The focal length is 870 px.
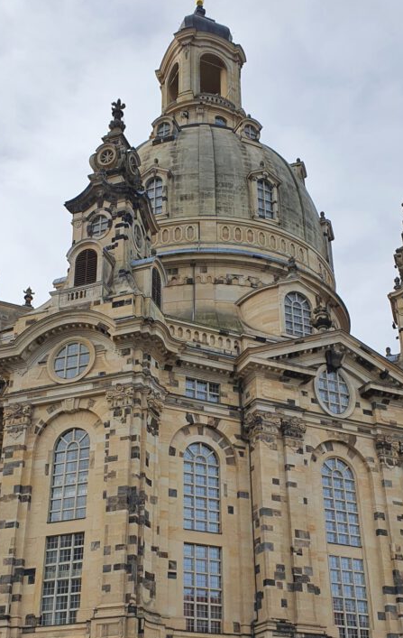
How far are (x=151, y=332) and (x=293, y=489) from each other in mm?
9486

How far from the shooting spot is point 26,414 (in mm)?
38560

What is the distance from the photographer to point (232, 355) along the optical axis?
4174 cm

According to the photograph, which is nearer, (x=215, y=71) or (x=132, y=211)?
(x=132, y=211)

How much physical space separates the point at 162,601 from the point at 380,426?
47.2 feet

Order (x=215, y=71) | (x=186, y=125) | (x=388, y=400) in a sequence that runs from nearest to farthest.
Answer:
(x=388, y=400)
(x=186, y=125)
(x=215, y=71)

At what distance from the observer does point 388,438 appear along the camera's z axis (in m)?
42.7

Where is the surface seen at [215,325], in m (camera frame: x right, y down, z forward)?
(0.73, 0.34, 46.94)

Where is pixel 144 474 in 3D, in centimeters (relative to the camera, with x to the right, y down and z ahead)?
(-234, 639, 3562)

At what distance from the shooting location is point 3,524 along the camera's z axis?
3614cm

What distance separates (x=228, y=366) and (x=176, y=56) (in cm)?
3756

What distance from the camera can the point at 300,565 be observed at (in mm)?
37022

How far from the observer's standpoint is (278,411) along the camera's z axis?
40.2 metres

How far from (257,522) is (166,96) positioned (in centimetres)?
4285

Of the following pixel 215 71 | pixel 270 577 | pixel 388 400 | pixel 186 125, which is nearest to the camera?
pixel 270 577

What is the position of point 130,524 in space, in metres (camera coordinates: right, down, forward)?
(-2.80, 8.09, 33.98)

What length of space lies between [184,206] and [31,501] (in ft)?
75.6

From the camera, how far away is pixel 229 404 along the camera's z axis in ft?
134

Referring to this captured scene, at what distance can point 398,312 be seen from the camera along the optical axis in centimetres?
5506

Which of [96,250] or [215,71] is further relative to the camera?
[215,71]

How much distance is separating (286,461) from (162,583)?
7983 mm

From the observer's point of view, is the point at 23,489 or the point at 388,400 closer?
the point at 23,489

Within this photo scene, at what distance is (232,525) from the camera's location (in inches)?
1504
